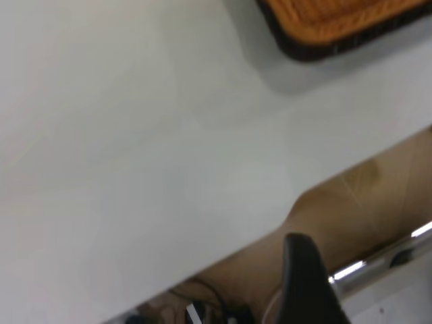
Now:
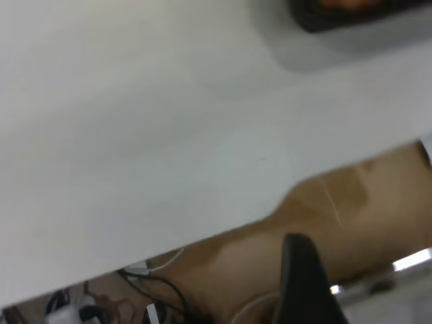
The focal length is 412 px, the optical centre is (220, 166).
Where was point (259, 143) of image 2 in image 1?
[263, 159]
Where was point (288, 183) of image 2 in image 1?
[295, 192]
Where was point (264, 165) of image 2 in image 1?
[271, 179]
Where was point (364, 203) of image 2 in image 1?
[376, 177]
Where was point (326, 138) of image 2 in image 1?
[324, 144]
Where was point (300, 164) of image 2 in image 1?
[304, 173]
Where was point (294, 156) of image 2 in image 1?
[297, 166]
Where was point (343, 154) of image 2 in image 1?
[342, 157]
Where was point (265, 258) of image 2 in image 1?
hidden
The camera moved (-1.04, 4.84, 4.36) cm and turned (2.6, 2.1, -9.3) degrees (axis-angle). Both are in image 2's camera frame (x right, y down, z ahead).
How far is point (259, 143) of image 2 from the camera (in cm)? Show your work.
Match in image 1: (263, 159)
Lens distortion: small
With the camera's turn undone = (263, 159) rotated by (-2.6, -2.1, 9.3) degrees = (247, 183)
Disparity in y = 183 − 143 = 40 px
Pixels from centre = 183 − 166 = 17 px
Depth = (focal length × move down − pixels from centre × move ahead) / disparity = (412 × 4.84 − 17 × 4.36) / 40 = (1994.08 − 74.12) / 40 = 1919.96 / 40 = 48.0 cm
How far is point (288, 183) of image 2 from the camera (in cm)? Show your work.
Match in image 1: (295, 192)
Lens distortion: small
With the camera's turn undone = (295, 192) rotated by (-2.6, -2.1, 9.3) degrees = (273, 221)
Disparity in y = 221 − 183 = 38 px
Pixels from centre = 221 − 166 = 55 px
Depth = (focal length × move down − pixels from centre × move ahead) / disparity = (412 × 4.84 − 55 × 4.36) / 38 = (1994.08 − 239.8) / 38 = 1754.28 / 38 = 46.2 cm
